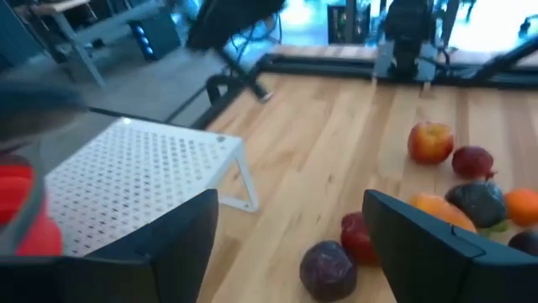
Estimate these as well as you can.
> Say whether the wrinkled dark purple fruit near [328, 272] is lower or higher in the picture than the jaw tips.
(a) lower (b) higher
(a)
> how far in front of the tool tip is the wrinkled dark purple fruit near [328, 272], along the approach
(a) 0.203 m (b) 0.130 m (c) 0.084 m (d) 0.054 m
(b)
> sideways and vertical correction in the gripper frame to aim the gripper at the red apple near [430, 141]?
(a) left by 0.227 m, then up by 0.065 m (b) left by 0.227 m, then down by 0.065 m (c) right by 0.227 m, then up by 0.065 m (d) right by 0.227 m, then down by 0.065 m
(d)
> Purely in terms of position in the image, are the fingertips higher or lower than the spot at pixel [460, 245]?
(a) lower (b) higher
(b)
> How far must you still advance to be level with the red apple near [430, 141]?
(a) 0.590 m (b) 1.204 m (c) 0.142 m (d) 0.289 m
(d)
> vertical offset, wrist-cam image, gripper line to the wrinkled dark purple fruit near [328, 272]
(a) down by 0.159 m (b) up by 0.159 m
(a)
